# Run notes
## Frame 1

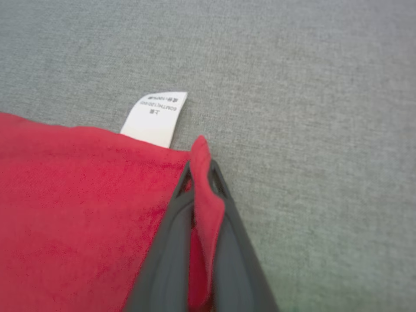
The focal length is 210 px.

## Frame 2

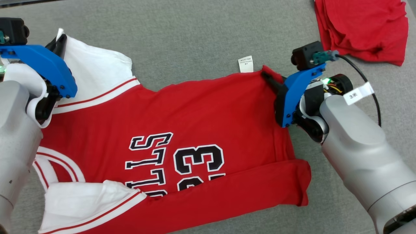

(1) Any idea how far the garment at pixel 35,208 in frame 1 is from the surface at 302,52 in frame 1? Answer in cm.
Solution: About 16.7 centimeters
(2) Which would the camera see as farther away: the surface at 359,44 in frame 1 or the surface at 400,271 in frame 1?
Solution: The surface at 359,44 in frame 1
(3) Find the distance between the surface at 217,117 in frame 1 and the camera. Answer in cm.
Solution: About 11.3 centimeters
